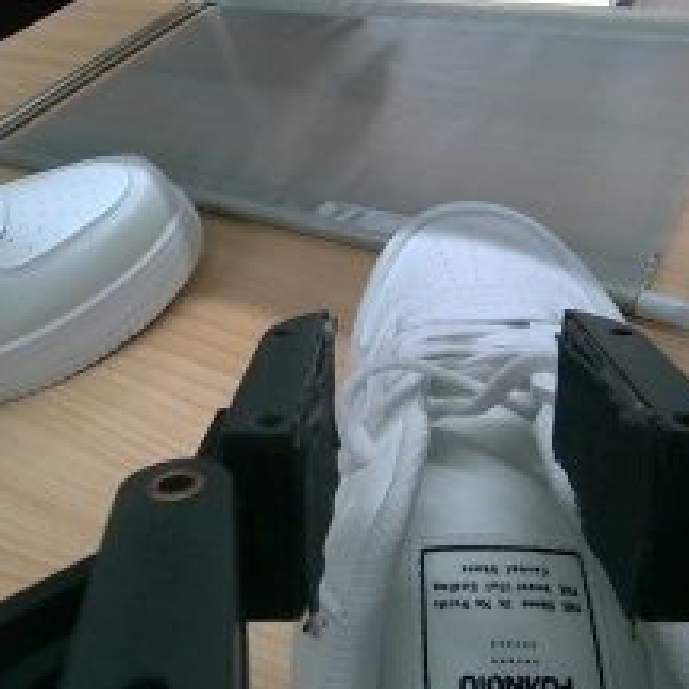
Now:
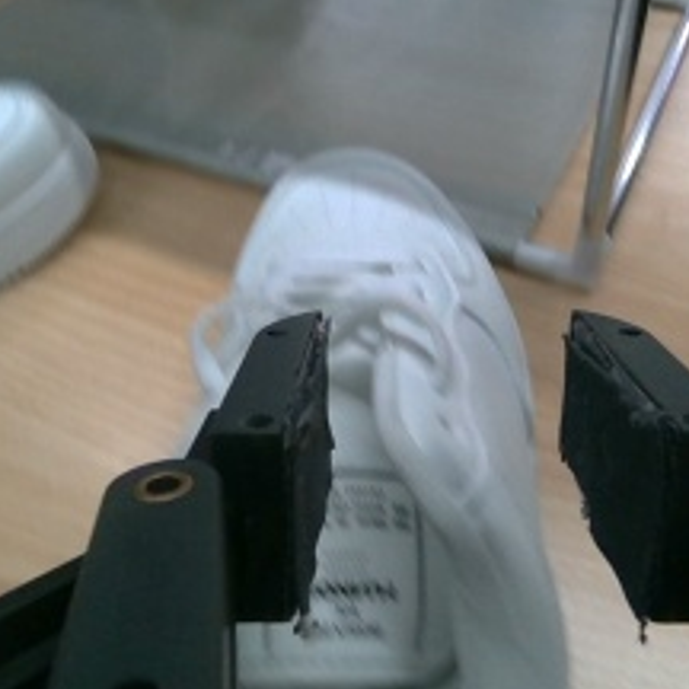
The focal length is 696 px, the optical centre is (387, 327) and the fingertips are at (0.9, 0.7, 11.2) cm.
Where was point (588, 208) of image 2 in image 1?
out of view
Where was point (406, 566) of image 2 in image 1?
[581, 655]
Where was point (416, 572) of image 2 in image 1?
[593, 662]
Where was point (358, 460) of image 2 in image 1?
[519, 537]
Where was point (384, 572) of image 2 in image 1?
[558, 662]
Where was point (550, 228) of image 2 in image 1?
[672, 274]
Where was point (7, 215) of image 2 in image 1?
[121, 282]
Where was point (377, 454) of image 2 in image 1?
[540, 530]
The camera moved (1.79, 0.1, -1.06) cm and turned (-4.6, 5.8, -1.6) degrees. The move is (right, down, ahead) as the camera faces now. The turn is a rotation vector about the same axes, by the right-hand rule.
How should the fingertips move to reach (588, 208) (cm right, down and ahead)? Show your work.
Same point in image 1: out of view, so can't triangulate
Estimated depth ≈ 26.3 cm
Right of the camera = (x - centre x) * depth / focal length = (588 - 387) * 26.3 / 696 = 7.6 cm
Down from the camera = (y - centre y) * depth / focal length = (208 - 327) * 26.3 / 696 = -4.5 cm
From the fingertips = (right, down, depth) - fingertips = (7.6, -4.5, 26.3) - (0.9, 0.7, 11.2) = (6.7, -5.2, 15.1) cm
If I closed now, would that point be between the fingertips? no
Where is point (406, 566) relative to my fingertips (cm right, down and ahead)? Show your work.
Same point in image 1: (581, 655)
Lens distortion: small
Without the rotation = (581, 655) rotated by (4.6, -5.8, 1.6) degrees = (494, 587)
Shift in x = 494 - 406 = 88 px
Pixels from centre = 494 - 387 = 107 px
Depth = (focal length * move right - pixels from centre * move ahead) / shift = (696 * 1.79 - 107 * (-1.06)) / 88 = (1245.84 - (-113.42)) / 88 = 1359.26 / 88 = 15.4 cm
Right of the camera = (x - centre x) * depth / focal length = (406 - 387) * 15.4 / 696 = 0.4 cm
Down from the camera = (y - centre y) * depth / focal length = (566 - 327) * 15.4 / 696 = 5.3 cm
From the fingertips = (right, down, depth) - fingertips = (0.4, 5.3, 15.4) - (0.9, 0.7, 11.2) = (-0.5, 4.6, 4.2) cm
If I closed now, would that point be between the fingertips? no
